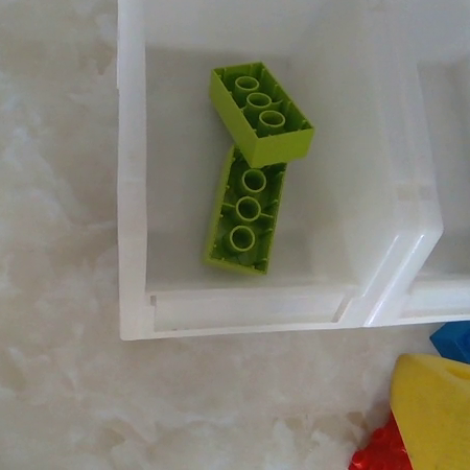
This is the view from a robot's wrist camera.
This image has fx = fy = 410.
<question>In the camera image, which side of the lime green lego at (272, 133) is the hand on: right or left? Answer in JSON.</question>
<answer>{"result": "left"}</answer>
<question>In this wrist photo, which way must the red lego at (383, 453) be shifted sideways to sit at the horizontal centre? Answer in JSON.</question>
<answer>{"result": "left"}</answer>
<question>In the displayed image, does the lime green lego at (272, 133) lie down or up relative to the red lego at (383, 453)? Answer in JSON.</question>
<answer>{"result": "up"}</answer>
